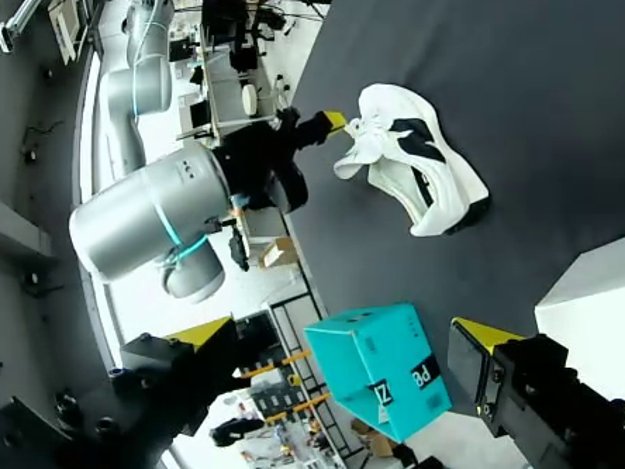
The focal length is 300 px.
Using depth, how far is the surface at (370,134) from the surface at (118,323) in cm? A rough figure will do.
approximately 358 centimeters
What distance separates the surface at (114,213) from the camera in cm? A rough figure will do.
approximately 26 centimeters
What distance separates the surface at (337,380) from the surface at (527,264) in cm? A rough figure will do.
approximately 75 centimeters
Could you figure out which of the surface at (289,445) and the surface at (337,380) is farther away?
the surface at (289,445)
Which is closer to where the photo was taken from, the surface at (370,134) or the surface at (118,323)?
the surface at (370,134)
